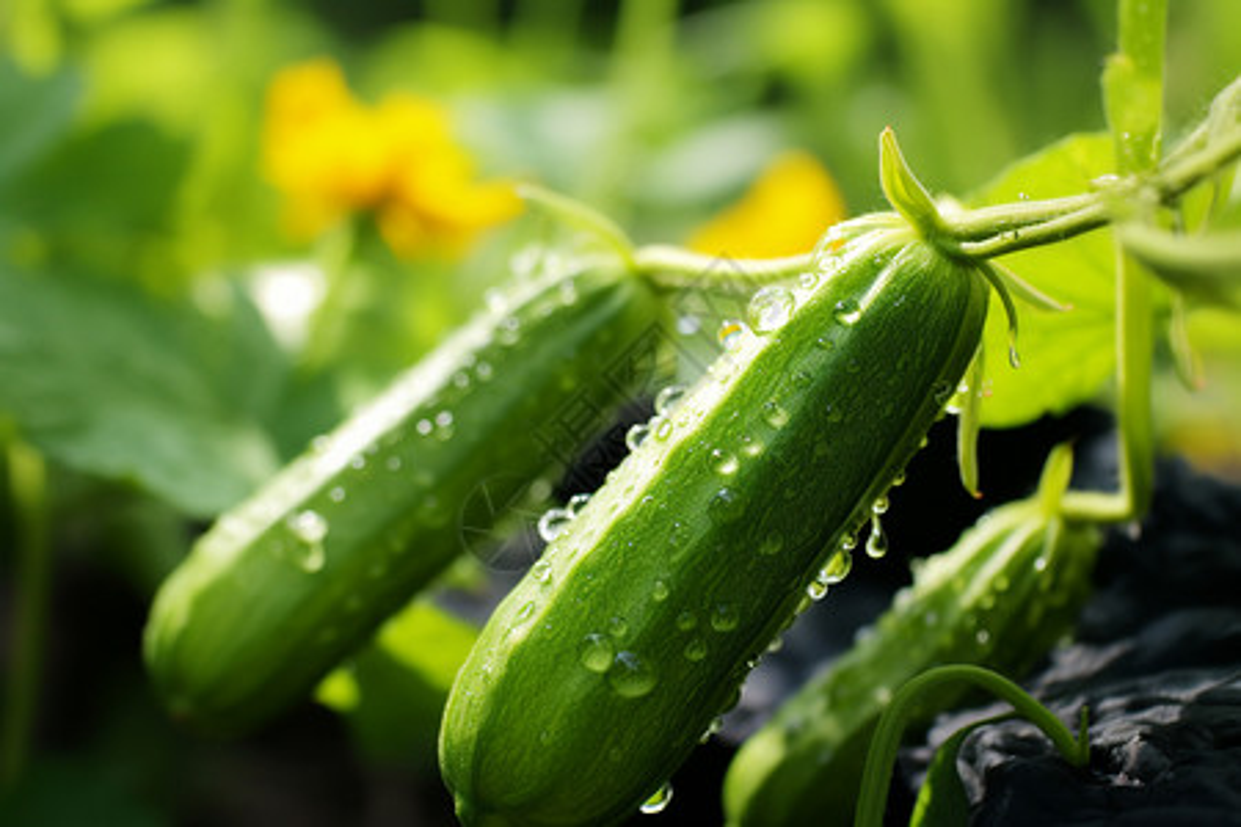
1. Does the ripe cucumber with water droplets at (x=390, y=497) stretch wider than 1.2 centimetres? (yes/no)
Yes.
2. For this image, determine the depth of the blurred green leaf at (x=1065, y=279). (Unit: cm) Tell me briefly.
36.1 centimetres from the camera.
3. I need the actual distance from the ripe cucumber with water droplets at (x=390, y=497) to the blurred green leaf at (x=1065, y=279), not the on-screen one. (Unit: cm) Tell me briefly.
Around 12.3 centimetres, point to point.
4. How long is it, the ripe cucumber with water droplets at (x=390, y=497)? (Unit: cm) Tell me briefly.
close to 11.1 centimetres
